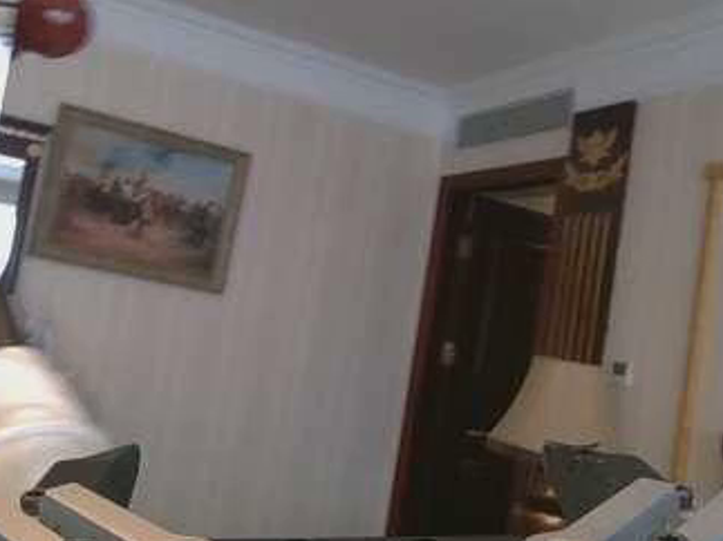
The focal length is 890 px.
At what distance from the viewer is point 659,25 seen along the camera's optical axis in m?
3.056

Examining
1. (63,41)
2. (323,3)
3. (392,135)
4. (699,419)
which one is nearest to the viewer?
(63,41)

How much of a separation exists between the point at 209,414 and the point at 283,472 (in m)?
0.433

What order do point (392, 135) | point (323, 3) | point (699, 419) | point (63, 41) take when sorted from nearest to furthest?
1. point (63, 41)
2. point (699, 419)
3. point (323, 3)
4. point (392, 135)

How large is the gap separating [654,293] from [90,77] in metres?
2.211

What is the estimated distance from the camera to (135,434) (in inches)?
136.73

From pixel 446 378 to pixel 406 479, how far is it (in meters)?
0.479

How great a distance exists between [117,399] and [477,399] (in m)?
1.591

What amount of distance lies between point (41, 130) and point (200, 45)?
75.9cm

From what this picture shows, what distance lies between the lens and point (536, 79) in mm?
3626

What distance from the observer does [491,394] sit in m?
4.024

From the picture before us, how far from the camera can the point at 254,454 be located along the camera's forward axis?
12.205 ft

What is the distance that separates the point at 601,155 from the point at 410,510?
1749 mm

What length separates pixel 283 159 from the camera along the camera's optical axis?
3773mm

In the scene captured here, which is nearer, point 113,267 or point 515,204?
point 113,267

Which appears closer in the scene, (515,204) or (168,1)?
(168,1)

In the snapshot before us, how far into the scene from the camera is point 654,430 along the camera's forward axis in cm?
283.1

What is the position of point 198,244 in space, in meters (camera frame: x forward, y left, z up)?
(3.581, 0.671, 0.106)

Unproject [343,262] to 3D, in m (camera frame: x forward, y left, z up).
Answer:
(3.914, 0.083, 0.035)

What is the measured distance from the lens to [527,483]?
2.961 m

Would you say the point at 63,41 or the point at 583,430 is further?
the point at 583,430

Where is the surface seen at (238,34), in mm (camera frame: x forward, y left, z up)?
(3659, 517, 990)

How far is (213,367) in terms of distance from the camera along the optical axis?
3.625 meters
